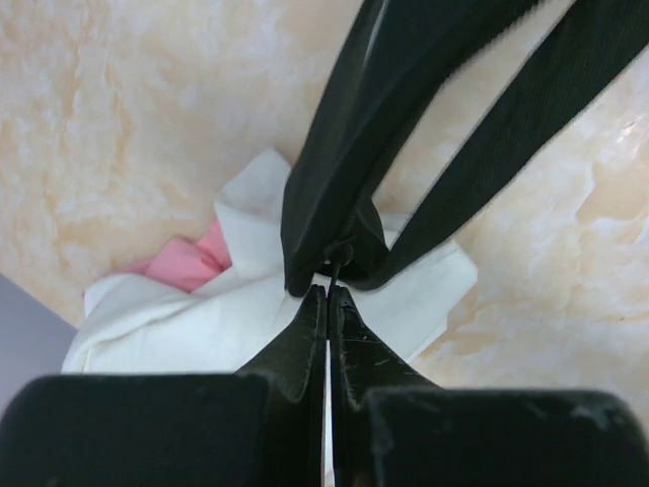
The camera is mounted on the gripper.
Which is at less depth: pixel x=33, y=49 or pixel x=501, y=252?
pixel x=501, y=252

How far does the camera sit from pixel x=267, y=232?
approx. 24.1 centimeters

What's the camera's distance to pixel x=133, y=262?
approx. 34.3 centimeters

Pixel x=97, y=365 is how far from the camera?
approx. 27.2 centimeters

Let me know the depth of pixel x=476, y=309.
approx. 25.2 centimeters

